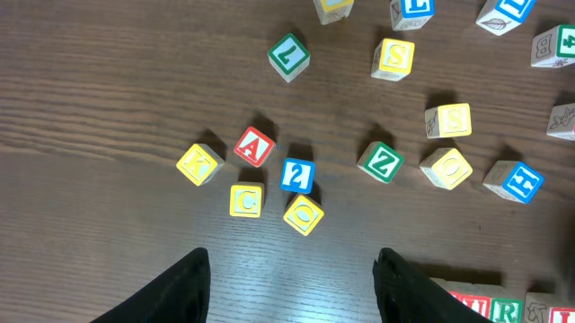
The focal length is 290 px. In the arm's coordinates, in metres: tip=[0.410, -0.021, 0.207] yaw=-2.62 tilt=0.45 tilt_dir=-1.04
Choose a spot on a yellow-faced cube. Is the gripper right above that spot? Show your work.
Yellow-faced cube: pixel (304, 213)
Where the gripper would land: (288, 192)
Offset right in the picture: about 0.016 m
Offset up in the picture: about -0.017 m
Picture right, in the arm's axes = (cos(yaw), sin(yaw)) = (cos(-2.62), sin(-2.62)) = (-0.867, -0.498)
Picture up, in the arm's axes = (-sin(yaw), cos(yaw)) = (0.498, -0.867)
Move = offset right * picture right + offset up * picture up = 0.016 * (-0.867, -0.498) + (-0.017) * (0.498, -0.867) = (-0.022, 0.007) m
Goal = tip + move = (0.410, -0.021) + (-0.022, 0.007) = (0.388, -0.014) m
Length of the move = sqrt((-0.022)^2 + 0.007^2) = 0.023 m
Lined up (within 0.02 m)? 0.023 >= 0.02, so no
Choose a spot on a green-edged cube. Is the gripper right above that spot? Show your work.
Green-edged cube: pixel (380, 161)
Where the gripper would land: (288, 192)
Offset right in the picture: about 0.086 m
Offset up in the picture: about 0.034 m
Picture right, in the arm's axes = (cos(yaw), sin(yaw)) = (cos(-2.62), sin(-2.62)) = (-0.867, -0.498)
Picture up, in the arm's axes = (-sin(yaw), cos(yaw)) = (0.498, -0.867)
Move = offset right * picture right + offset up * picture up = 0.086 * (-0.867, -0.498) + 0.034 * (0.498, -0.867) = (-0.058, -0.072) m
Goal = tip + move = (0.410, -0.021) + (-0.058, -0.072) = (0.352, -0.093) m
Length of the move = sqrt((-0.058)^2 + (-0.072)^2) = 0.092 m
Lined up (within 0.02 m)? 0.092 >= 0.02, so no
